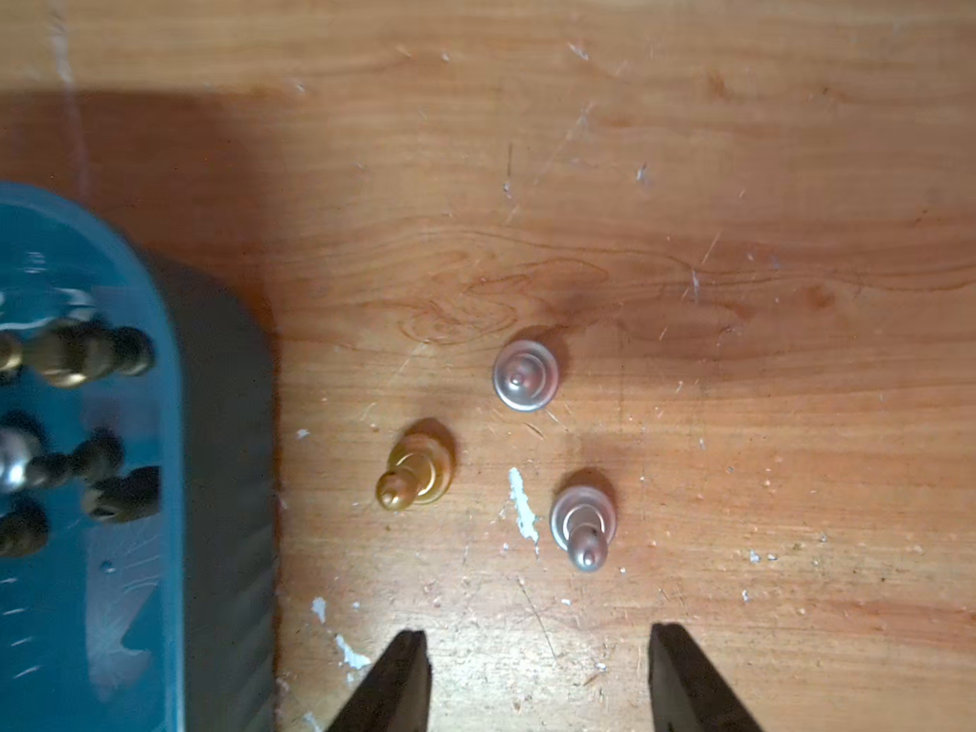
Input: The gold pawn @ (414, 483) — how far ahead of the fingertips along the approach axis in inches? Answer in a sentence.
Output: To be level with the gold pawn @ (414, 483), the gripper must still advance 2.4 inches.
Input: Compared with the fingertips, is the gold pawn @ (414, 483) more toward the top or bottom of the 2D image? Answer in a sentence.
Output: The gold pawn @ (414, 483) is closer to the top edge than the fingertips.
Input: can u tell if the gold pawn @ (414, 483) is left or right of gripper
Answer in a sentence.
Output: In this image, the gold pawn @ (414, 483) sits on the gripper's left.
